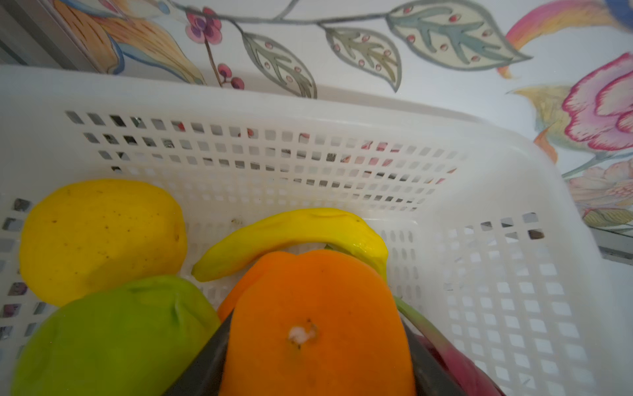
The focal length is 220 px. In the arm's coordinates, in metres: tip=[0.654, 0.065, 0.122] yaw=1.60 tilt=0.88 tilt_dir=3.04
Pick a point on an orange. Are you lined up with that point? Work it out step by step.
Orange: at (315, 322)
Going straight down, the gripper lands at: (313, 318)
Gap right in the image ≈ -0.005 m
Gap up in the image ≈ 0.002 m
Image right, in the arm's axes = (cos(yaw), sin(yaw)) = (cos(1.60), sin(1.60)) = (-0.029, 1.000)
Image up, in the arm's axes = (-sin(yaw), cos(yaw)) = (-1.000, -0.029)
Move = gap right × image right + gap up × image up = -0.005 × (-0.029, 1.000) + 0.002 × (-1.000, -0.029) = (-0.002, -0.005) m
Target = tip + move = (0.654, 0.065) + (-0.002, -0.005) = (0.652, 0.060) m
Distance to move = √((-0.002)² + (-0.005)²) = 0.005 m
Lined up (within 0.02 m)? 0.005 < 0.02, so yes
